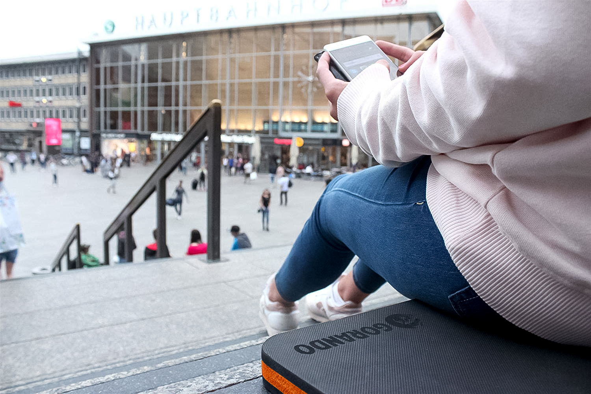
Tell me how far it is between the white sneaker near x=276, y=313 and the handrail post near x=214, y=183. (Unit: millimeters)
about 1767 mm
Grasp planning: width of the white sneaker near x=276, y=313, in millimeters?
about 114 mm
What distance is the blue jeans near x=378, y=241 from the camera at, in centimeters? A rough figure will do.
about 142 cm
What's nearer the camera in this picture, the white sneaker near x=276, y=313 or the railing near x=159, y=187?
the white sneaker
